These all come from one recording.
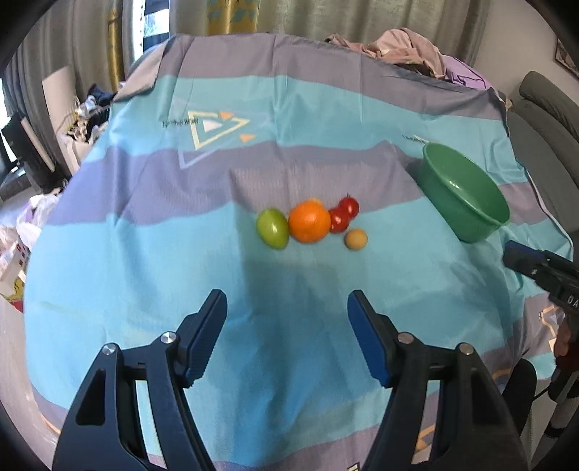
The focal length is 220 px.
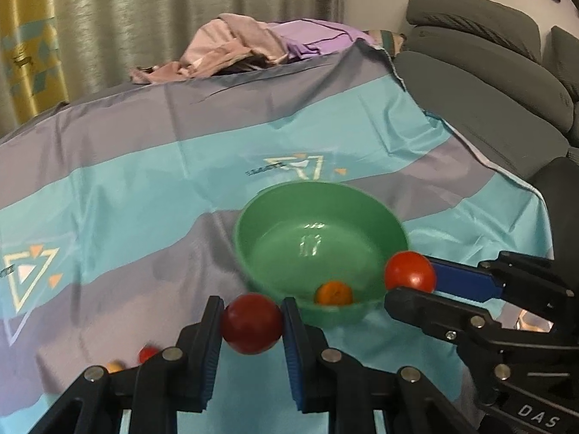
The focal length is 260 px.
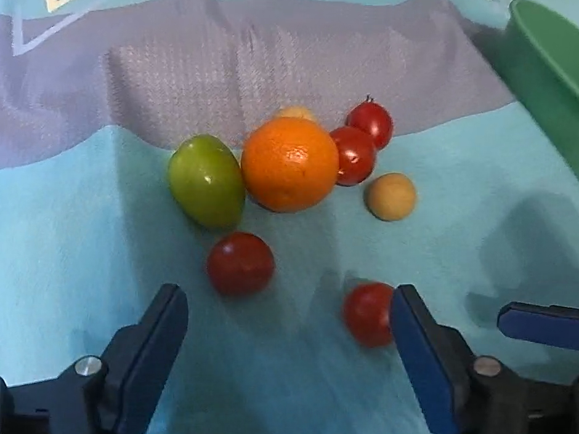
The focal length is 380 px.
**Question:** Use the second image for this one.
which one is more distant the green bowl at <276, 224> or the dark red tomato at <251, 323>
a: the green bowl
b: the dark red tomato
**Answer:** a

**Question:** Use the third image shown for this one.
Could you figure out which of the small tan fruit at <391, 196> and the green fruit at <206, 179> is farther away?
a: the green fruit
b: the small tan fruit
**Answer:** b

